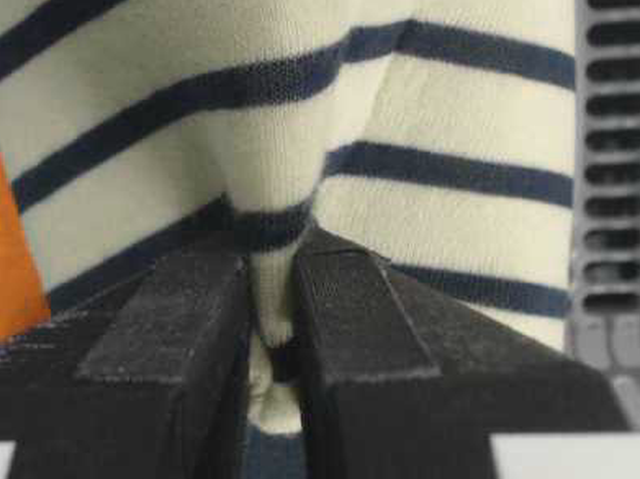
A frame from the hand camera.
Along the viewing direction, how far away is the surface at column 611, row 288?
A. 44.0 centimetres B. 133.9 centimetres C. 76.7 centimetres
A. 44.0 centimetres

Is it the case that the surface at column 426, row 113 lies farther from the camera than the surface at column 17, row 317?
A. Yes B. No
B. No

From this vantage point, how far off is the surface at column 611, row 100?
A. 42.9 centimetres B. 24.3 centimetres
A. 42.9 centimetres

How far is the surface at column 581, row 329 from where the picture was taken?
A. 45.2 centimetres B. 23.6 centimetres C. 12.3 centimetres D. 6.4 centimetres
A. 45.2 centimetres

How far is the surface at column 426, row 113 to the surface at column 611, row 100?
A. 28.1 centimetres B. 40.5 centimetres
A. 28.1 centimetres

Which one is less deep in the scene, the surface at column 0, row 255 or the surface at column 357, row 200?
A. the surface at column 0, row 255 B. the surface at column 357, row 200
B. the surface at column 357, row 200

